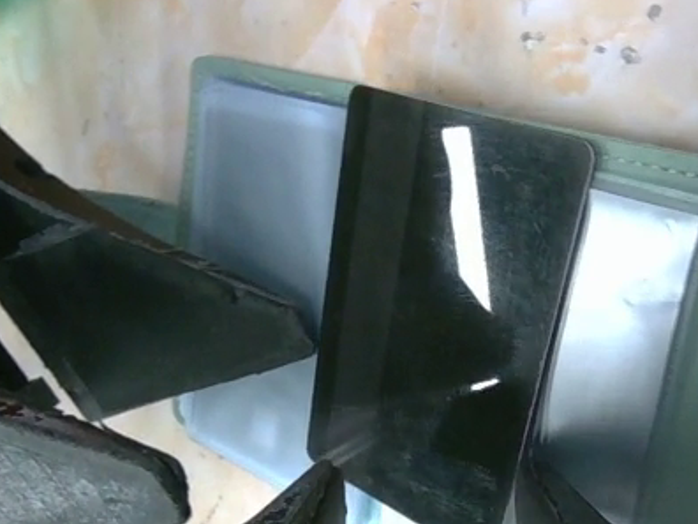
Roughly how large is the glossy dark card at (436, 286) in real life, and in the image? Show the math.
Real span: about 8.6 cm
Opposite edges: (385, 502), (477, 114)
Span in pixels = sqrt((477 - 385)^2 + (502 - 114)^2) = 399 px
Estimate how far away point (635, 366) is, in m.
0.137
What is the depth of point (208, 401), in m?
0.211
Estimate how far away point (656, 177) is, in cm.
13.0
